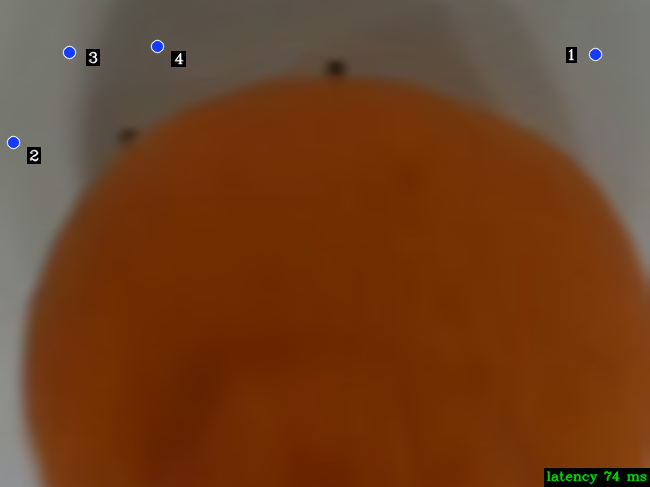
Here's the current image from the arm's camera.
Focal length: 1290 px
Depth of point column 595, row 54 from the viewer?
about 0.197 m
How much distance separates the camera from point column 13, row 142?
about 0.205 m
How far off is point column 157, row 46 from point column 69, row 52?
about 0.014 m
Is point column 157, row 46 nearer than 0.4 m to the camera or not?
yes
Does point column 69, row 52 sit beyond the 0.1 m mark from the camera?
yes
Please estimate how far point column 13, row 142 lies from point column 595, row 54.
about 0.091 m
